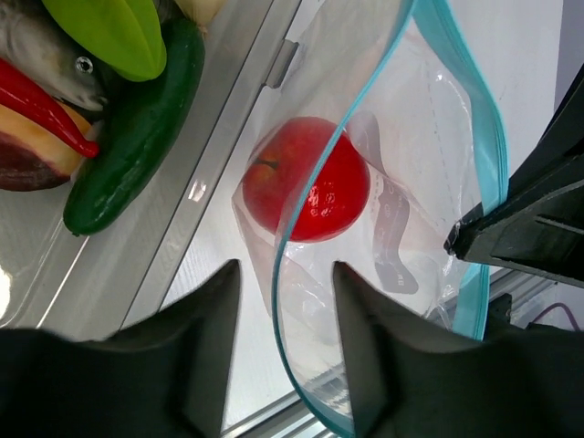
Q: Locate the cucumber relative to the gripper fingertips. Express the answer as x, y, z in inches on the camera axes x right, y down, z forward.
A: [-3.9, -3.2, 3.3]
Q: Relative to the camera, where is the red chili? Axes are x right, y down, z forward; units are inches.
A: [-5.7, -2.7, 7.5]
Q: To reach the fish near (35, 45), what x, y, z offset in inches should be added to the fingertip position? Axes are the camera's: x right, y down, z forward.
A: [-5.7, -4.7, 2.0]
